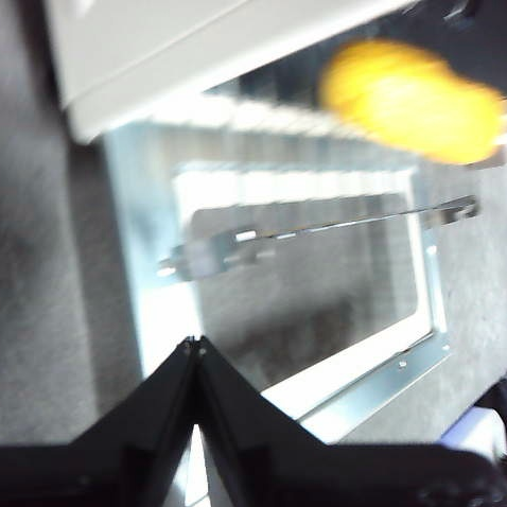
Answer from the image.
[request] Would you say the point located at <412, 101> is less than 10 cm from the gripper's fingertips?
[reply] no
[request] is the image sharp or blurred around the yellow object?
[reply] Blurred
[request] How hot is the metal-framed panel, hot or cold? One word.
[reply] Unknown
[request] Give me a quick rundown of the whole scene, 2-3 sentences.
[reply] A pale metal-framed panel with a see-through window sits over a mottled grey surface, next to a white casing at the top left. A blurry yellow object is at the upper right, and black gripper parts stick up from the bottom edge. The shot is tilted and motion-blurred.
